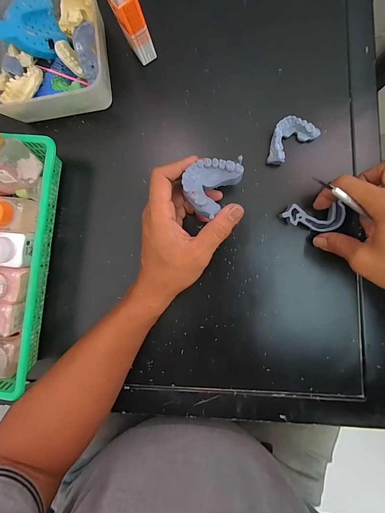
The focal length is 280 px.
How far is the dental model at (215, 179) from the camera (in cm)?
30.6
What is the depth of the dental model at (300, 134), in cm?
34.8
